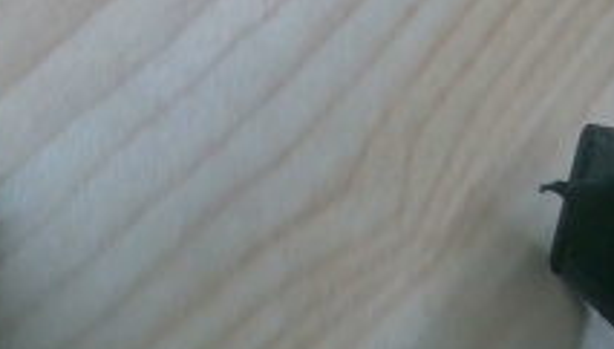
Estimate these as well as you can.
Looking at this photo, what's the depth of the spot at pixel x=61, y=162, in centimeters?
9.6 centimeters.

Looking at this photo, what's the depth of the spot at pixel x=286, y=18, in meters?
0.112 meters.

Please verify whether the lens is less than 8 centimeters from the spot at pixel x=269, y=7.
No.

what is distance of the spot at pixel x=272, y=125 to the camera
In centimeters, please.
10.5 centimeters.

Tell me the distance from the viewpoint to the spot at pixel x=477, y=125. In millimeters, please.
111 millimeters.

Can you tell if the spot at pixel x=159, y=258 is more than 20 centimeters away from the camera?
No.

